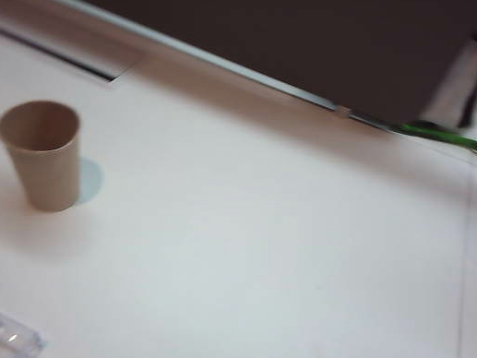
What length does the cup at pixel column 41, row 153 have? Measure in centimetres. A rough figure will do. Just the number. Answer: 11
From where this photo was taken, how far away is the cup at pixel column 41, row 153? Measure in centimetres. A rough figure will do. Just the number. Answer: 37
